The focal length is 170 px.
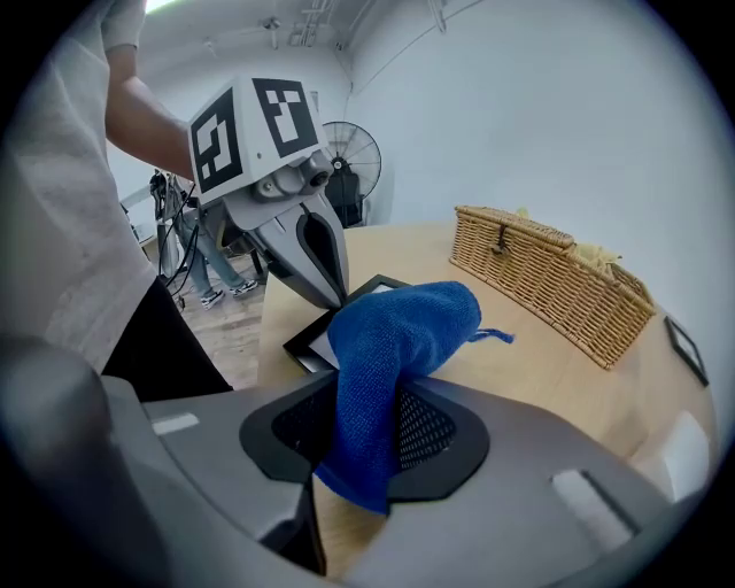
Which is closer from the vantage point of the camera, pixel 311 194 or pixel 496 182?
pixel 311 194

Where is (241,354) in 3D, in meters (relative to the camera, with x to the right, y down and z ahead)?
(-0.874, 0.453, 0.995)

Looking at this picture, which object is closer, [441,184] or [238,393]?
[238,393]

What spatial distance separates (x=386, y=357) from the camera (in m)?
0.082

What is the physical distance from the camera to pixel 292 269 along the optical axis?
0.130 m

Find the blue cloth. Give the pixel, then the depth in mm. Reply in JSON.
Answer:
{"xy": [396, 339], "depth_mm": 88}

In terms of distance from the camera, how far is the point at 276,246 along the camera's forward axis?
11.6 cm

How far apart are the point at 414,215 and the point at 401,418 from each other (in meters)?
1.573

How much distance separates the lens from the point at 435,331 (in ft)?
0.333

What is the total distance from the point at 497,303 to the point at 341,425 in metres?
0.229

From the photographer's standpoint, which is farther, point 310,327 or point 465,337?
point 310,327

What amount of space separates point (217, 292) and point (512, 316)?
2.245 m

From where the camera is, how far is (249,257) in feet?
7.243

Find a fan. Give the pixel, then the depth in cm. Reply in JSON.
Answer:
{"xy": [351, 155], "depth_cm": 152.4}

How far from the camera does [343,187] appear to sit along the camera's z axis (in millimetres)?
1711

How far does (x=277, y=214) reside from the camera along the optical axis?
11.5cm

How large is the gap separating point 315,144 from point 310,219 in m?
0.066

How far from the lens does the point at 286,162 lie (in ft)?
0.277

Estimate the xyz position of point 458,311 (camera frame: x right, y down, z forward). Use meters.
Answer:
(0.058, 0.015, 0.105)
